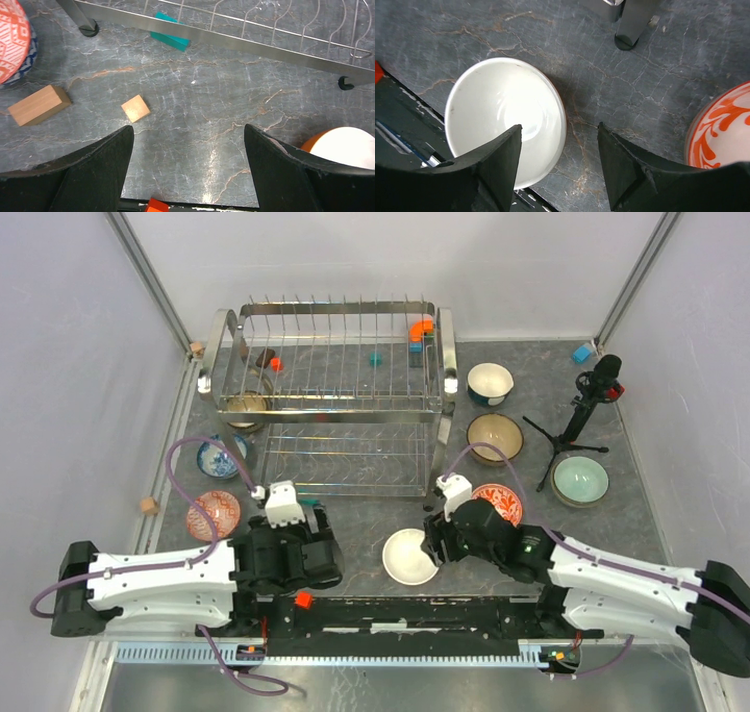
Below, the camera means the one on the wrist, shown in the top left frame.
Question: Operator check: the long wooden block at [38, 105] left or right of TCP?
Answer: left

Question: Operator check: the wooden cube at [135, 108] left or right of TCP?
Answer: left

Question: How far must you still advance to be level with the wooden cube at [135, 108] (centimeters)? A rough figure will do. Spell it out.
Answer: six centimetres

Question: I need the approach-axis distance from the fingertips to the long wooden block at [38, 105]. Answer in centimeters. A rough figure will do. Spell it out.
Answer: five centimetres

